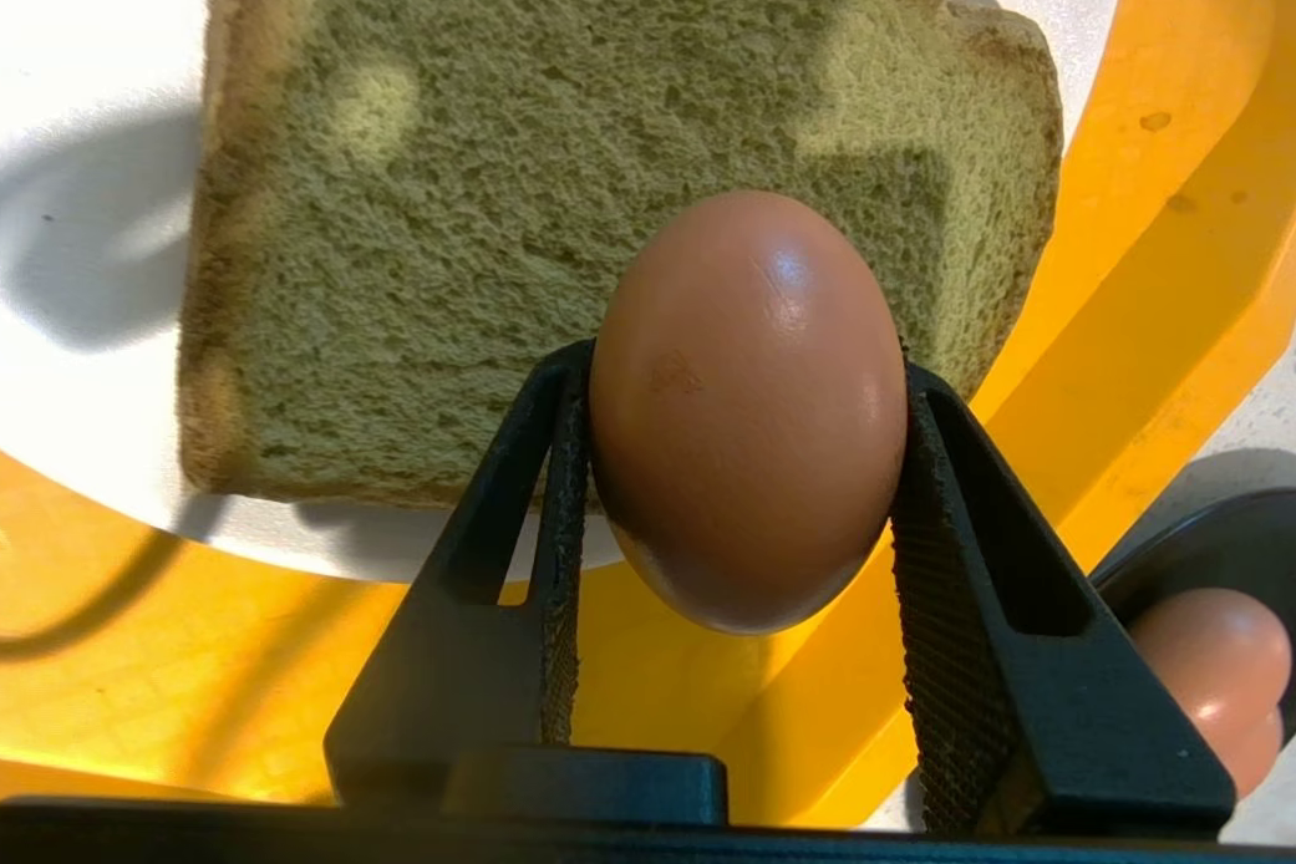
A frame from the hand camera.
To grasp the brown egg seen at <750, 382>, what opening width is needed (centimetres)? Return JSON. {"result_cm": 4.0}
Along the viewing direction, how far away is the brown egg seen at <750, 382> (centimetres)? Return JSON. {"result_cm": 9.2}
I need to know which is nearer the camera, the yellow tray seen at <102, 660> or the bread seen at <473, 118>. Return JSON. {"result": "bread"}
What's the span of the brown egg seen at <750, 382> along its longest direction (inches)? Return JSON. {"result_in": 2.3}
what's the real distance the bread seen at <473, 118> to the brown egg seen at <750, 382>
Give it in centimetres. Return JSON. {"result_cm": 5.1}
